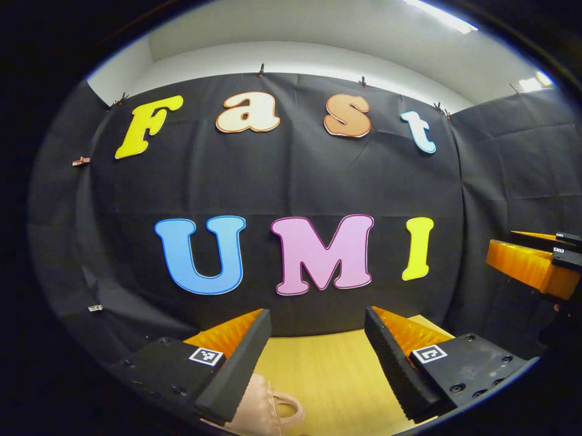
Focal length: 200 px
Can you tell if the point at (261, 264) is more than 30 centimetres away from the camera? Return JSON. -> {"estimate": true}
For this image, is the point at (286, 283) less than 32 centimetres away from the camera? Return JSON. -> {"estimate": false}
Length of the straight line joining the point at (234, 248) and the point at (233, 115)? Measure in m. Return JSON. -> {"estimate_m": 0.550}
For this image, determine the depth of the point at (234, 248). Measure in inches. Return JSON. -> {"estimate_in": 24.4}
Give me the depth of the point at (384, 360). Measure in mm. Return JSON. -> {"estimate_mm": 73}
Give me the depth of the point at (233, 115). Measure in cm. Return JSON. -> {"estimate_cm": 62.5}
